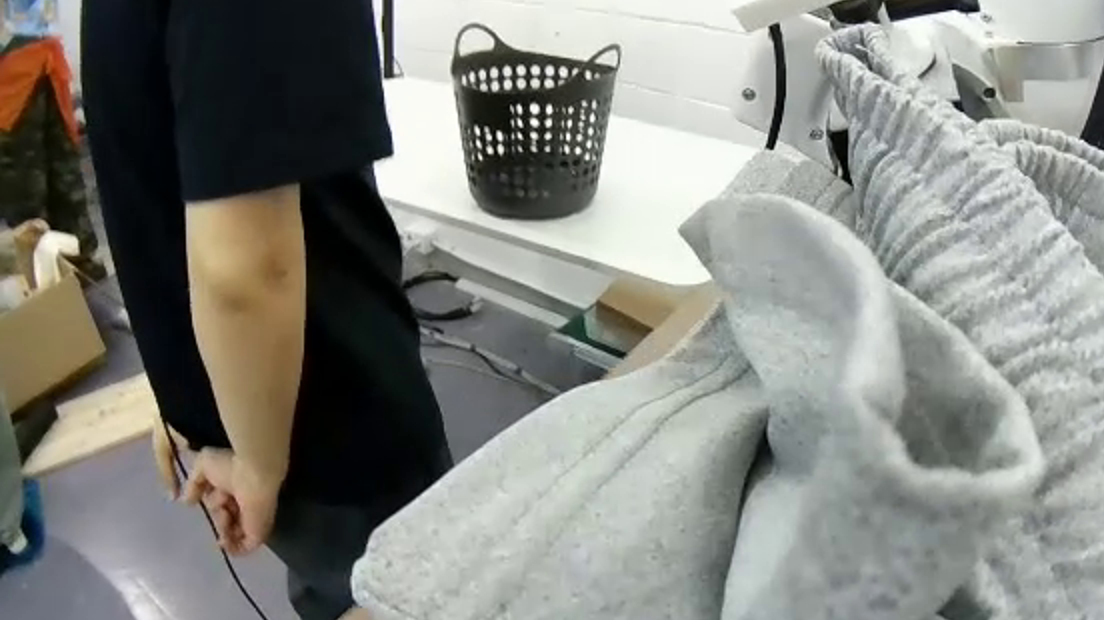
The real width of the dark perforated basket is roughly 20.8 centimeters.
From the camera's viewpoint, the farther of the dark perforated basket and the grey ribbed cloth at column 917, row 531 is the dark perforated basket.
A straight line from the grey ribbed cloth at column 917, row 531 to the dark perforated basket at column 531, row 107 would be 93.0 centimeters long.
